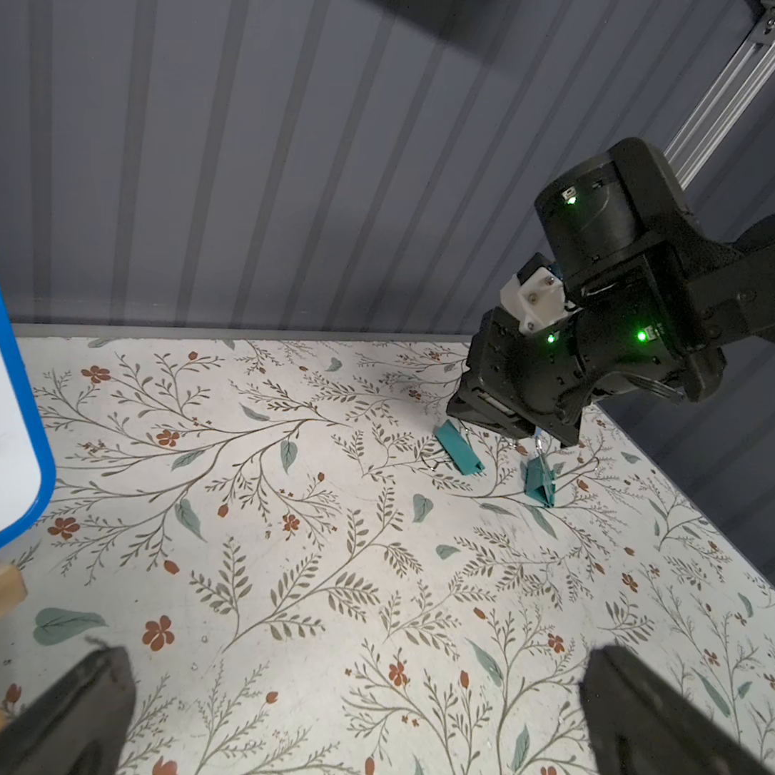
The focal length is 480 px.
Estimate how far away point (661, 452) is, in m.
0.680
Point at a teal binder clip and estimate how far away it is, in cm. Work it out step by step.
Pixel: (468, 463)
Opposite edges: (441, 426), (476, 474)
Apparent span = √((476 − 441)² + (474 − 426)²) = 59 px
True span ≈ 5.3 cm
Depth = focal length × true span / apparent span = 480 × 5.3 / 59 = 43.1 cm
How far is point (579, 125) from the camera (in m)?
0.532
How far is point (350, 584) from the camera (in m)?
0.324
